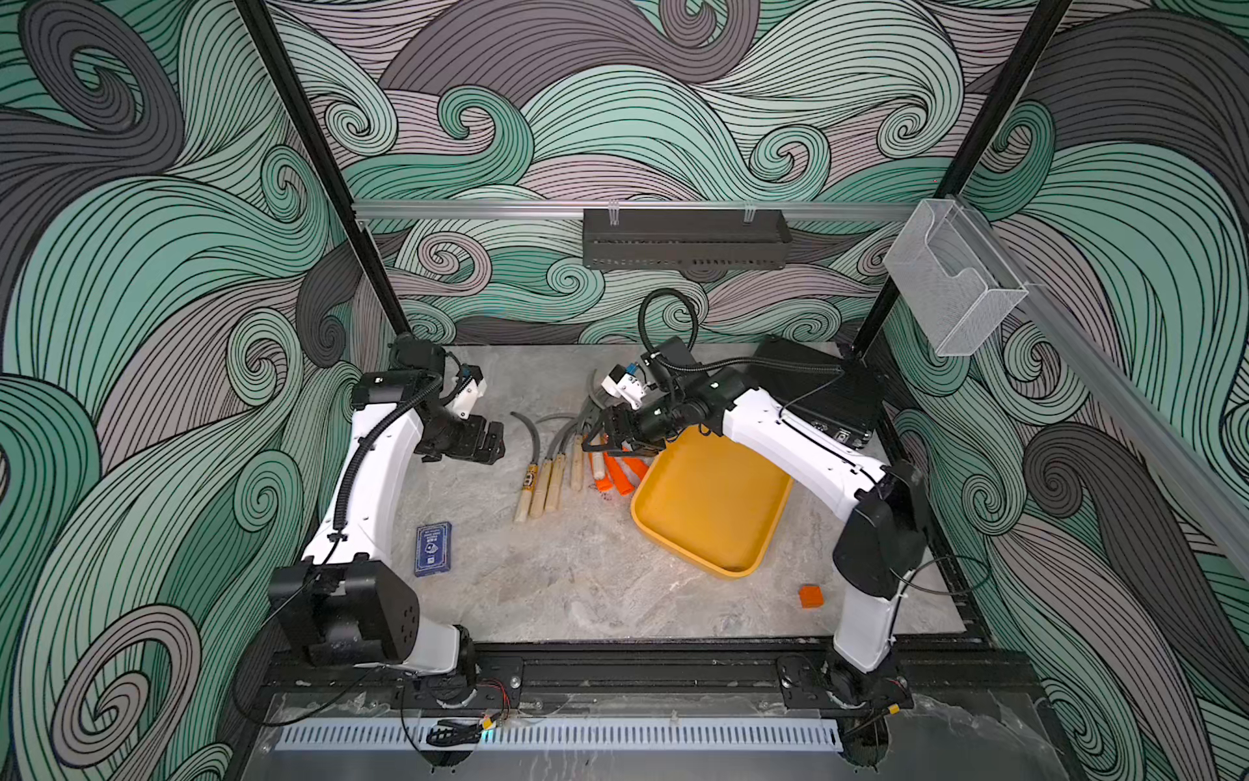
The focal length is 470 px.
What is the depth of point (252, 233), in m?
0.735
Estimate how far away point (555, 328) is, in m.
1.225
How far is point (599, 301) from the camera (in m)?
1.175
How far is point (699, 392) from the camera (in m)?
0.604
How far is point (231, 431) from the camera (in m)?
0.702
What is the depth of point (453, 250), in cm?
107.1
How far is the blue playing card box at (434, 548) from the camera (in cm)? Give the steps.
Edge pixels: (434, 522), (434, 574)
Physical size ≈ 9.4 cm
Size in pixels = 574 - 522 = 52 px
Depth = focal length * physical size / size in pixels = 470 * 9.4 / 52 = 85.0 cm
